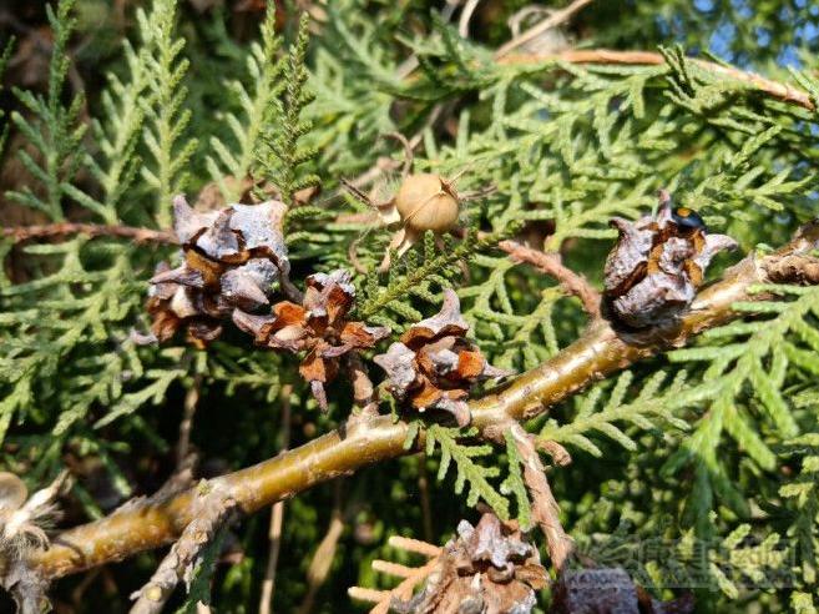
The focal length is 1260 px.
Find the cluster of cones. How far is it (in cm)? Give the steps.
Location: (307, 318)
Edge pixels: (162, 263), (501, 376)
Size in pixels = √((501 - 162)² + (376 - 263)²) = 357 px
True size ≈ 5.4 cm
Depth = focal length · true size / size in pixels = 1260 · 5.4 / 357 = 19.1 cm
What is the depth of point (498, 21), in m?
0.313
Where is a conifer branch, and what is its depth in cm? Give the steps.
Location: (658, 61)
Edge pixels: (499, 59), (808, 94)
Size in pixels = √((808 - 499)² + (94 - 59)²) = 311 px
True size ≈ 5.8 cm
Depth = focal length · true size / size in pixels = 1260 · 5.8 / 311 = 23.5 cm
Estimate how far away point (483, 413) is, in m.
0.197
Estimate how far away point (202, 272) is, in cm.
19.2
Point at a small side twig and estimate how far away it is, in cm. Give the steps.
Location: (542, 499)
Edge pixels: (516, 422), (562, 568)
Size in pixels = √((562 - 516)² + (568 - 422)²) = 153 px
True size ≈ 2.3 cm
Depth = focal length · true size / size in pixels = 1260 · 2.3 / 153 = 18.9 cm
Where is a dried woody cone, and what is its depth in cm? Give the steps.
Location: (314, 328)
Edge pixels: (236, 325), (388, 328)
Size in pixels = √((388 - 236)² + (328 - 325)²) = 152 px
True size ≈ 2.3 cm
Depth = focal length · true size / size in pixels = 1260 · 2.3 / 152 = 19.1 cm
